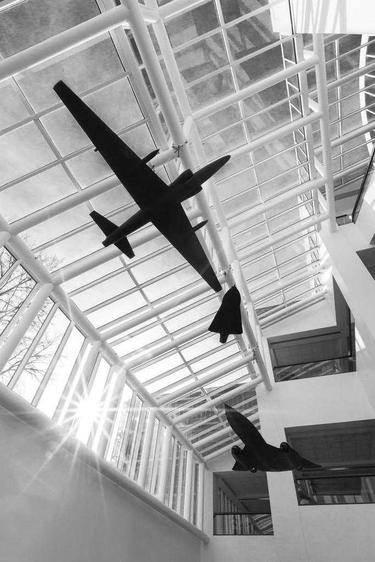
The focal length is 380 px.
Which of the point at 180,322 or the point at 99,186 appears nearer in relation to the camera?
the point at 99,186

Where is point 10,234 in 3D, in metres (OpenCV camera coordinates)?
(-4.12, -1.08, 8.96)

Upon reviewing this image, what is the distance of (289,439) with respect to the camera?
19.2 metres

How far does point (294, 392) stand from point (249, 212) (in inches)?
373

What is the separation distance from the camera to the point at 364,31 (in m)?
8.67

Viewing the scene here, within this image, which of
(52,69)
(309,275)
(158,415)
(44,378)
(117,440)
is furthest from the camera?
(309,275)

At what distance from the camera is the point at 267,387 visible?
19.3 metres

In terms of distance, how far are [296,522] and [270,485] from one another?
5.46ft

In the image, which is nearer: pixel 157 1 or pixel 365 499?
pixel 157 1

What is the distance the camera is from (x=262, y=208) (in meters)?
15.5

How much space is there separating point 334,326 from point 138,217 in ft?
61.9

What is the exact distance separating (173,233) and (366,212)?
12481mm

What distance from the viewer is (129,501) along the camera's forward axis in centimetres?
1157

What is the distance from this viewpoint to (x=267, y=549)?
15656 mm

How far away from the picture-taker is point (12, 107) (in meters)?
8.16

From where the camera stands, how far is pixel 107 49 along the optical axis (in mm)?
8383

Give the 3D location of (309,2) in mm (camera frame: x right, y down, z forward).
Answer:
(3454, -7861, 10852)

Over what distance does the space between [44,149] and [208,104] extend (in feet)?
19.0

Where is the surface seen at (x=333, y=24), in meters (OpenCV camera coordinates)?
(3.71, -6.51, 9.77)

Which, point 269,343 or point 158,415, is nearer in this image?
point 158,415

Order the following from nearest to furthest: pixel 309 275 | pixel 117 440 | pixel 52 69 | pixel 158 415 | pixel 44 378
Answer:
pixel 52 69, pixel 44 378, pixel 117 440, pixel 158 415, pixel 309 275

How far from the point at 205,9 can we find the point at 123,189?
531 centimetres

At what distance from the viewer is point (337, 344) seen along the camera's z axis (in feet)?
75.6
